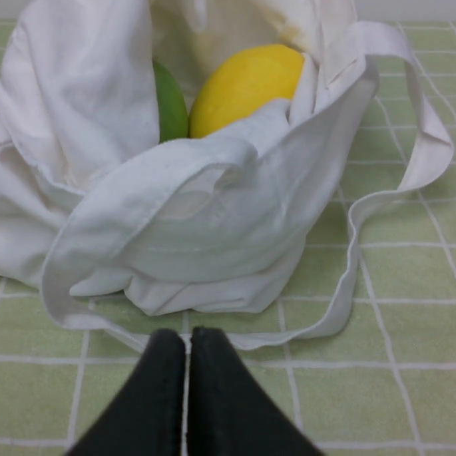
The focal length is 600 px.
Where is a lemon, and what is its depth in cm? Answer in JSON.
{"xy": [254, 78], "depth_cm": 32.5}
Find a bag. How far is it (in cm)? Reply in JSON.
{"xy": [97, 212], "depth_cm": 20.5}
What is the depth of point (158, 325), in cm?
28.1
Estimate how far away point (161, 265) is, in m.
0.237
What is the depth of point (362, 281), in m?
0.310
